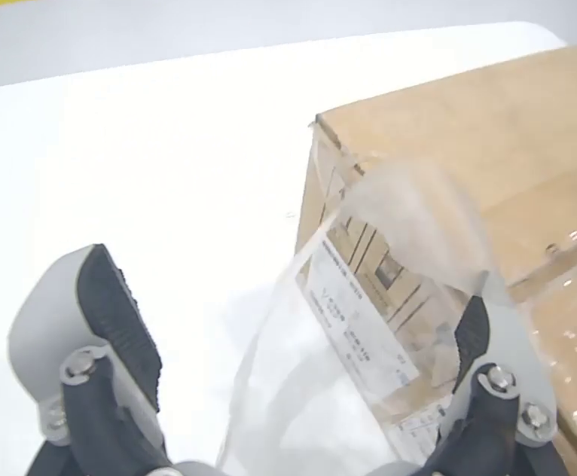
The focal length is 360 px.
Query: How far away does the point at (357,353) sit from the point where this was shot? Report lengths in millimetres.
Result: 234 millimetres.
Query: How far away does the point at (523,224) sit from the point where this was shot? Report lengths in millimetres.
Result: 156 millimetres.
Query: How far away does the point at (56,147) sit from the point where this was shot? Report lengths in millimetres.
Result: 374 millimetres.
Query: How far away does the point at (88,194) sit from the point where this was shot? Report lengths in millimetres.
Result: 346 millimetres.
Query: How far away does the point at (249,175) sit from the point where this was shot? Report lengths in millimetres.
Result: 375 millimetres.
Query: How far away does the point at (511,88) sit from the point where this was shot? Report lengths in millimetres.
Result: 212 millimetres.
Query: Is the point at (1,108) out past 180 millimetres from the camera?
Result: Yes.
